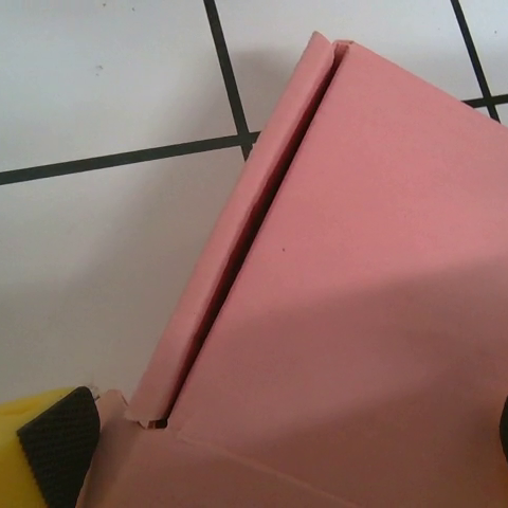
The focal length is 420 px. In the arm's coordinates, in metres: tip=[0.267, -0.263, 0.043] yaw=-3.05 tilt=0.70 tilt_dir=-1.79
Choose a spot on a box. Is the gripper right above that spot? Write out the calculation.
Box: pixel (401, 286)
Spot straight below the gripper: (299, 408)
Offset right in the picture ≈ 0.023 m
Offset up in the picture ≈ 0.027 m
Picture right, in the arm's axes = (cos(yaw), sin(yaw)) = (cos(-3.05), sin(-3.05)) = (-0.996, -0.091)
Picture up, in the arm's axes = (-sin(yaw), cos(yaw)) = (0.091, -0.996)
Move = offset right · picture right + offset up · picture up = 0.023 · (-0.996, -0.091) + 0.027 · (0.091, -0.996) = (-0.020, -0.029) m
New position = tip + move = (0.267, -0.263) + (-0.020, -0.029) = (0.247, -0.292) m
Distance to move = √((-0.020)² + (-0.029)²) = 0.035 m
Lined up (within 0.02 m)? 0.035 ≥ 0.02, so no
